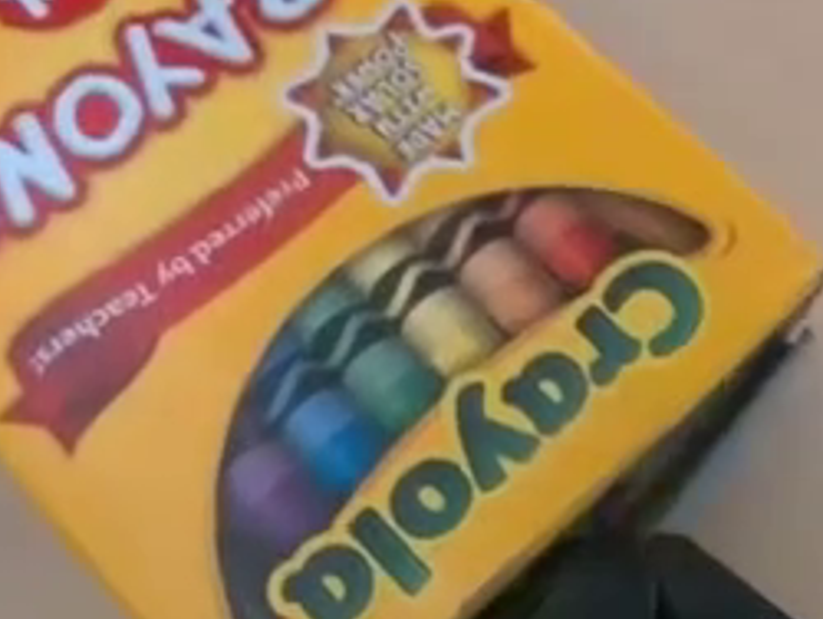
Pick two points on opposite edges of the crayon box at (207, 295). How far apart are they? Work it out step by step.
Real span ≈ 7.0 cm
Edges: (5, 464), (552, 10)
Span in pixels = √((552 − 5)² + (464 − 10)²) = 711 px
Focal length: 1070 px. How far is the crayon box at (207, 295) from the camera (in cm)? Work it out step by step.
Distance from the camera = focal length × real span / span in pixels = 1070 × 7.0 / 711 = 10.5 cm
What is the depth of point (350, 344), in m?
0.099
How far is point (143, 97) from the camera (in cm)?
10.9
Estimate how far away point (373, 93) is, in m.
0.108
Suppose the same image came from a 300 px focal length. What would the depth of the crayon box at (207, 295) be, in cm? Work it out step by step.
Distance from the camera = focal length × real span / span in pixels = 300 × 7.0 / 711 = 3.0 cm
